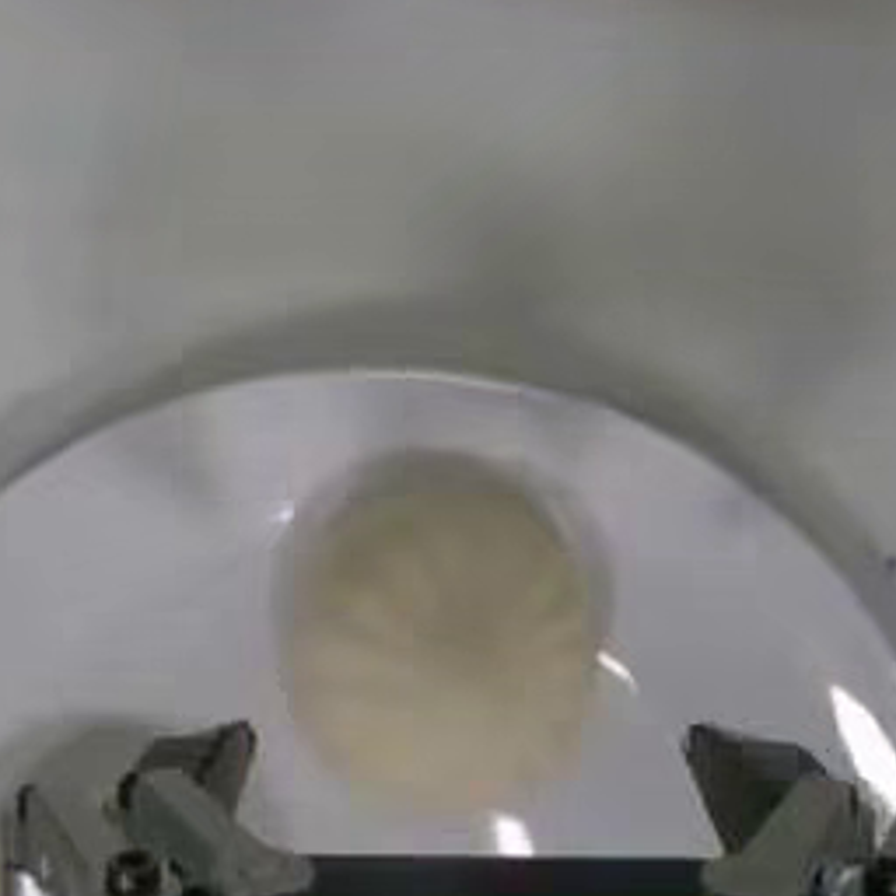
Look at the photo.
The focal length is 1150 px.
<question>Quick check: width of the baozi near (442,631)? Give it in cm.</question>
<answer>Approximately 9 centimeters.</answer>
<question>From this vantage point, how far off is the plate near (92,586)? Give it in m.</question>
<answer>Approximately 0.29 meters.</answer>
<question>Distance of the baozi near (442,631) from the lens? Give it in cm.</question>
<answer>Approximately 31 centimeters.</answer>
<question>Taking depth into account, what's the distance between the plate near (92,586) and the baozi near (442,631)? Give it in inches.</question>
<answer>Approximately 4 inches.</answer>
